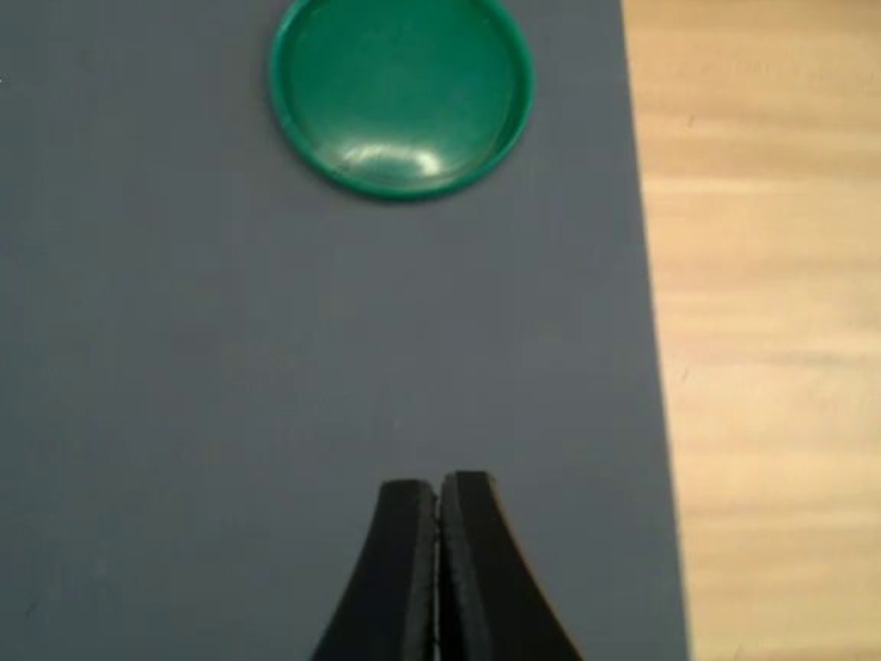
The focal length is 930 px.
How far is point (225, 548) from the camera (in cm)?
26.6
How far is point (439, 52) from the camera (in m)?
0.323
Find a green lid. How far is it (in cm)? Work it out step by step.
Position in the image: (401, 75)
Edge pixels: (269, 79), (533, 79)
Apparent size = 533 - 269 = 264 px
Physical size ≈ 8.9 cm
Depth = focal length × physical size / apparent size = 930 × 8.9 / 264 = 31.4 cm
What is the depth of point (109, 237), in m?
0.292
